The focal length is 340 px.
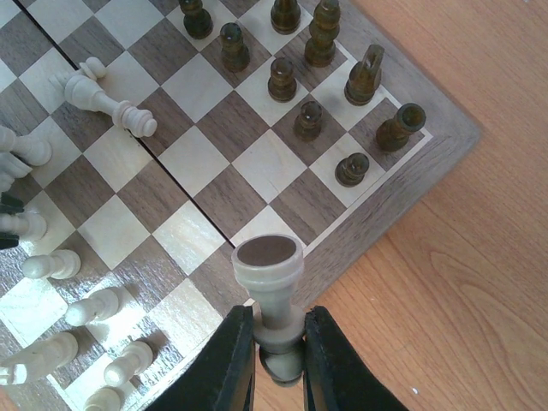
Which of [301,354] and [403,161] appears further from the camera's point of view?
[403,161]

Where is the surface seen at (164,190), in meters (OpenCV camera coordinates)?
(-0.060, -0.008, 0.184)

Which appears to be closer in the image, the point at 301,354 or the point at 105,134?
the point at 301,354

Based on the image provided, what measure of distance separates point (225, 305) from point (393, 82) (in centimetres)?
15.4

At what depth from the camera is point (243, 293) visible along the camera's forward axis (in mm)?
178

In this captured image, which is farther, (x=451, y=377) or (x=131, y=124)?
(x=451, y=377)

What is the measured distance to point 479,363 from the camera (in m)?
0.195

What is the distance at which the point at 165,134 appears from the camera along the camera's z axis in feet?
0.615

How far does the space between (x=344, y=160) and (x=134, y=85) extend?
12.6 centimetres

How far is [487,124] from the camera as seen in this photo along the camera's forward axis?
20.8cm

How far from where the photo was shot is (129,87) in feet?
0.625

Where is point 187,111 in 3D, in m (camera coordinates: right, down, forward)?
(-0.049, -0.052, 0.188)

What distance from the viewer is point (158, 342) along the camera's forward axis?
6.98 inches

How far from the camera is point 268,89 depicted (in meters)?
0.188

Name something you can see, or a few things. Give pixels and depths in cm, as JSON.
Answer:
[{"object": "cream rook", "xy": [268, 261], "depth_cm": 7.6}]

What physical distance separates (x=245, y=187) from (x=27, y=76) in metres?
0.144

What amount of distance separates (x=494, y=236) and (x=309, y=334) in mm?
179

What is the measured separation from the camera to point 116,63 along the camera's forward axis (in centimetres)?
19.2
